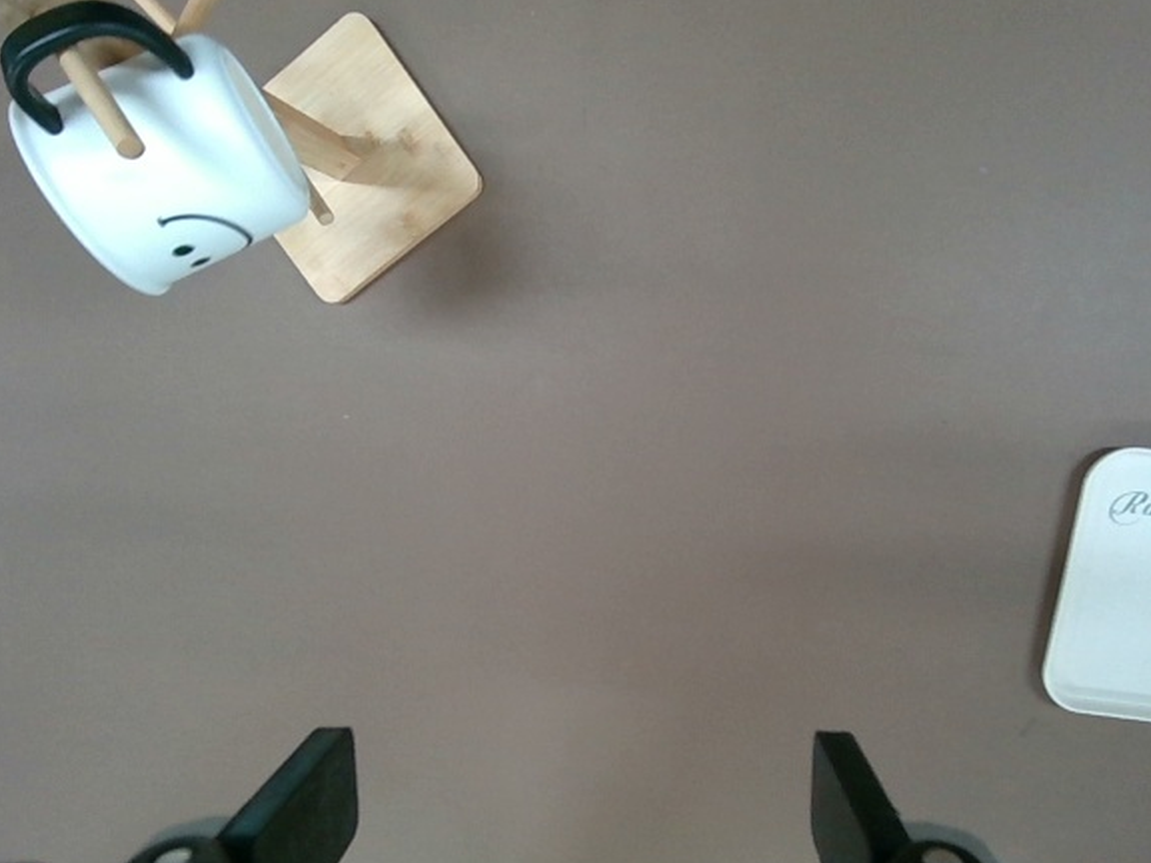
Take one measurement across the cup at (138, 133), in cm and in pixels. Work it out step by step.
Physical size: about 9.6 cm
Edges: (39, 186), (248, 76)
Size in the image = sqrt((248 - 39)^2 + (186 - 76)^2) = 236 px
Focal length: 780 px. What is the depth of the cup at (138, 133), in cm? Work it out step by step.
Depth = focal length * physical size / size in the image = 780 * 9.6 / 236 = 31.7 cm
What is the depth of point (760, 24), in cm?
56.9
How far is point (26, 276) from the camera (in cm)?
63.9
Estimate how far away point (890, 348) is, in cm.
60.1
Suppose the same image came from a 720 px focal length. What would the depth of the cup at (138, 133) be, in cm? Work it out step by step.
Depth = focal length * physical size / size in the image = 720 * 9.6 / 236 = 29.3 cm
